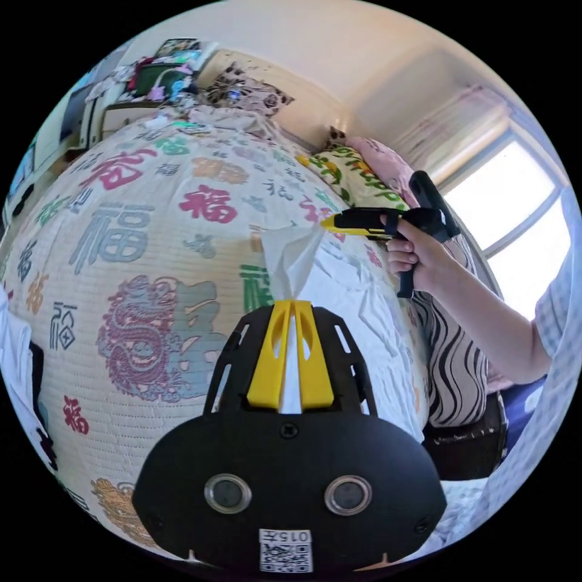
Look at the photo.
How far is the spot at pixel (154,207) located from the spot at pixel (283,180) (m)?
About 0.490 meters
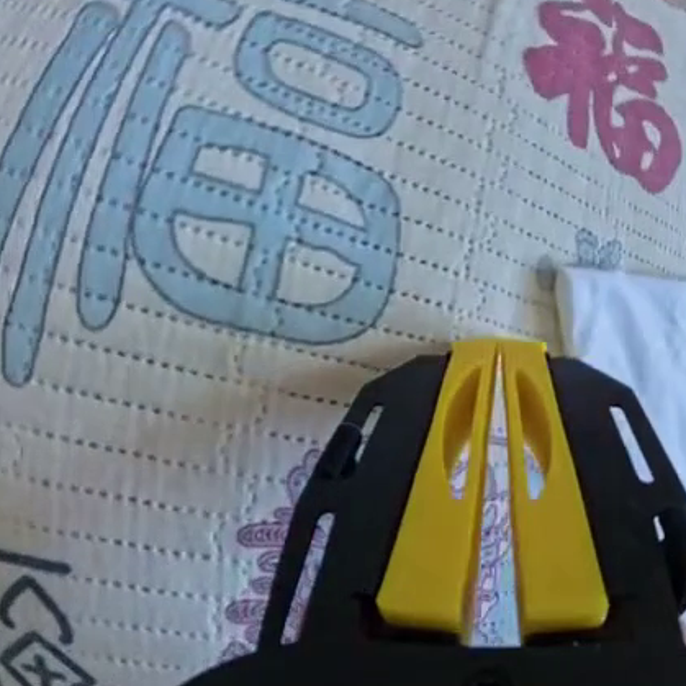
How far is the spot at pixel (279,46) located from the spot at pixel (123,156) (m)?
About 0.067 meters
